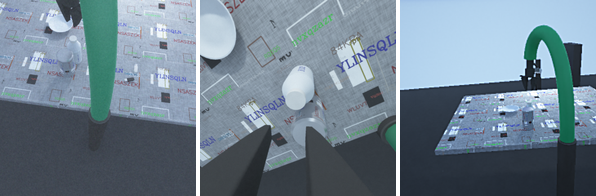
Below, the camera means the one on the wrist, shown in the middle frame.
What's the camera depth reading for the bowl in inches? Roughly is fine. Number only.
11
lateral delta fingertips to the bowl
I need it in inches. Roughly is fine.
7 left
Should the end effector go left or right so it's aligned with the can?
right
